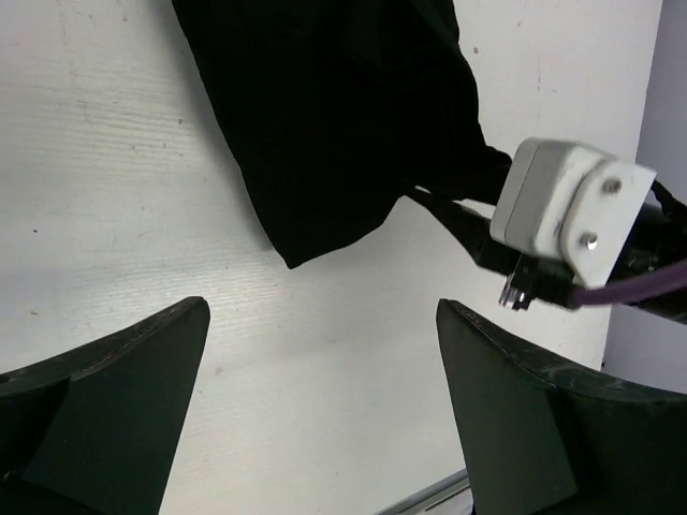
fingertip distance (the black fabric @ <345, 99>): 0.201 m
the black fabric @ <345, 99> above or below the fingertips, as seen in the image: above
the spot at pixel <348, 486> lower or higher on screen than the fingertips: lower
